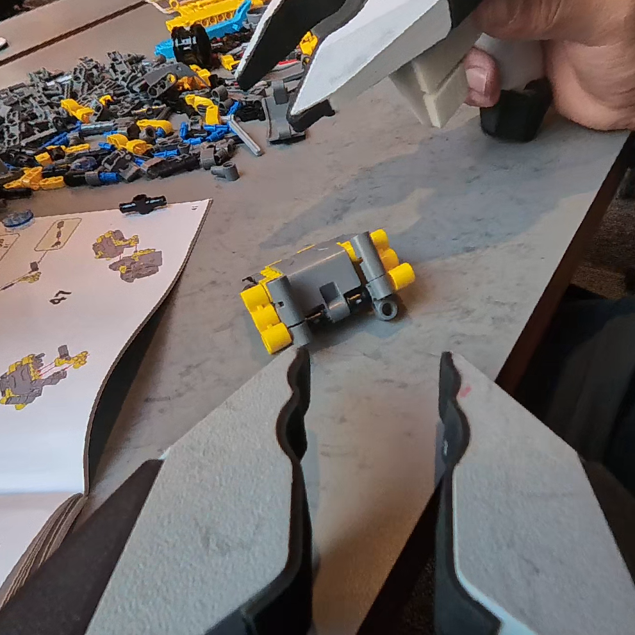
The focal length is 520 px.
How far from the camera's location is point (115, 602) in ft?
0.22

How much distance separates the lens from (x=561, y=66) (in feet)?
0.85

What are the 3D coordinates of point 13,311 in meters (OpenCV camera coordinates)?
(-0.129, 0.000, 0.244)

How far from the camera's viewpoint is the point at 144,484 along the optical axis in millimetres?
88

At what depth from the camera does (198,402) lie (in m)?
0.19

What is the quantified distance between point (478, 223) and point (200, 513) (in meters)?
0.20

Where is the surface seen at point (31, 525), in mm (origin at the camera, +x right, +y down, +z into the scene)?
(-80, 60, 148)

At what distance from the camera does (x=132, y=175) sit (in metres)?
0.34

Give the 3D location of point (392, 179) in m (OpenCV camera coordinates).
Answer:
(0.041, -0.069, 0.283)

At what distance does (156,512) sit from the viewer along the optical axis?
0.266 feet

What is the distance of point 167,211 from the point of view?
301 mm

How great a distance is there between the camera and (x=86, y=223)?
1.000 feet

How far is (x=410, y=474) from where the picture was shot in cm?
14.7

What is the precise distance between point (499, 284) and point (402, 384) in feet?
0.21

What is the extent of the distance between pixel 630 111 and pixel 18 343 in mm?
296
